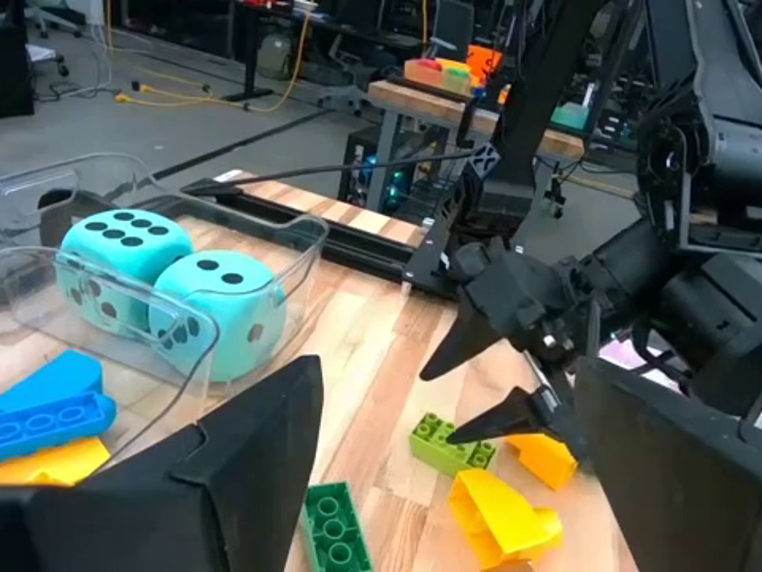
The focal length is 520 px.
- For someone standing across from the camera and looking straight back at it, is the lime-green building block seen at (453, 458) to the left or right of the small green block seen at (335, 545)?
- Left.
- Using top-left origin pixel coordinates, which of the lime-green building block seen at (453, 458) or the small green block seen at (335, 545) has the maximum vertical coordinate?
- The small green block.
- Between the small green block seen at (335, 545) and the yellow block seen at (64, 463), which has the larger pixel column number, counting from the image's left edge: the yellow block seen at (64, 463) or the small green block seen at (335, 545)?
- The small green block.
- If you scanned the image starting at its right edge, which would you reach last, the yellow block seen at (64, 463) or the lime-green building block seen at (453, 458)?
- The yellow block.
